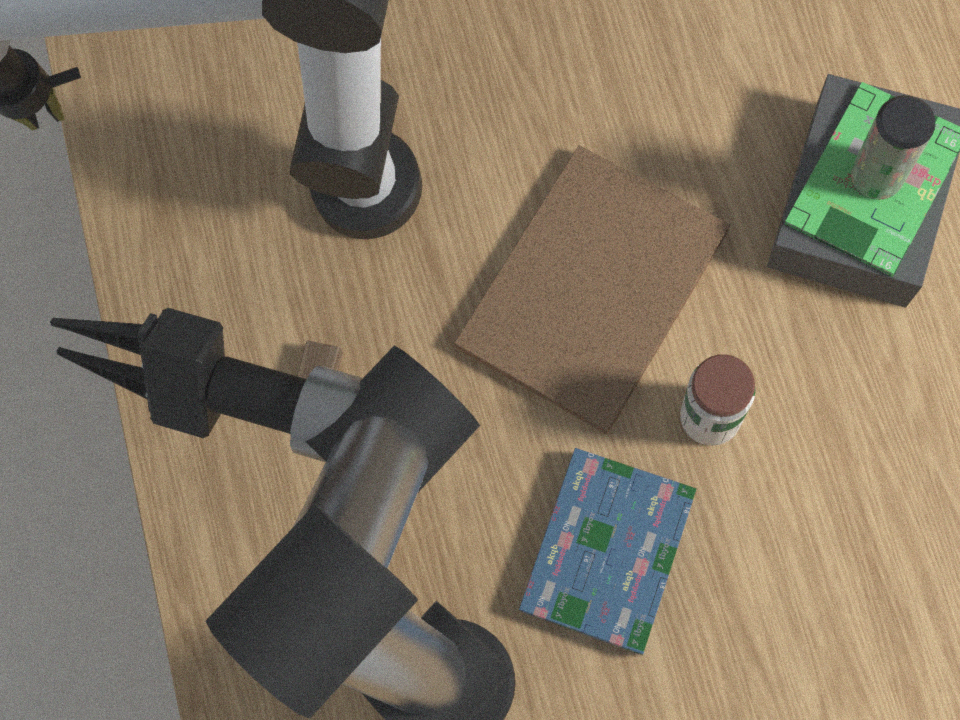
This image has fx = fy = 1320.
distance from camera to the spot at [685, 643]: 1.31 m
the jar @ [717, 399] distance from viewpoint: 1.22 m
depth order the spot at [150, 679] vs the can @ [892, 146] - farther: the spot at [150, 679]
